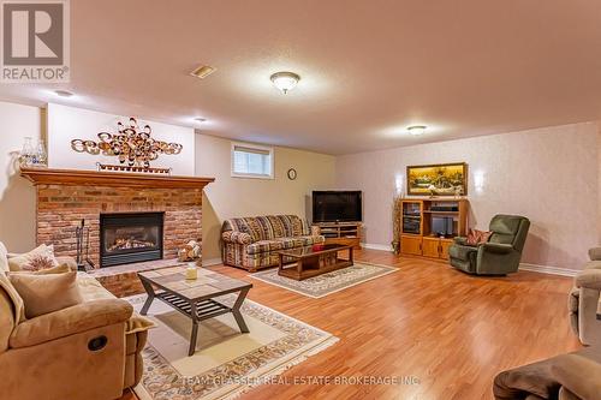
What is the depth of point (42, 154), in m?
3.906
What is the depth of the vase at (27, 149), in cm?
385.4
